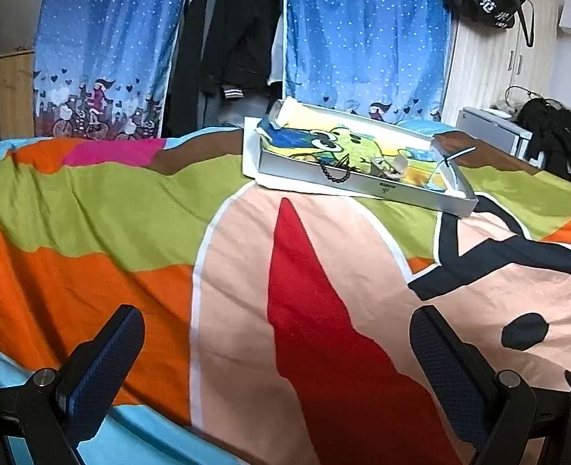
Give me the range from the camera to the surface at (313, 420).
(1) 68.4 cm (2) 46.6 cm (3) 21.6 cm (4) 31.7 cm
Answer: 3
depth of the surface at (438, 62)
(1) 52.8 cm (2) 74.1 cm (3) 104.0 cm
Answer: 3
Which has more distance from the camera: the surface at (266, 464) or the surface at (250, 378)?
(1) the surface at (250, 378) (2) the surface at (266, 464)
Answer: 1
Okay, the surface at (422, 183) versus the surface at (314, 269): which one's closer to the camera?
(1) the surface at (422, 183) (2) the surface at (314, 269)
Answer: 2
For this image, determine the depth of the surface at (148, 341).
(1) 8.3 cm (2) 25.0 cm (3) 4.8 cm (4) 14.4 cm
Answer: 2
Estimate the true distance between the surface at (313, 420) and the surface at (250, 378).
(1) 24.5 cm (2) 12.5 cm (3) 47.9 cm (4) 6.4 cm
Answer: 4
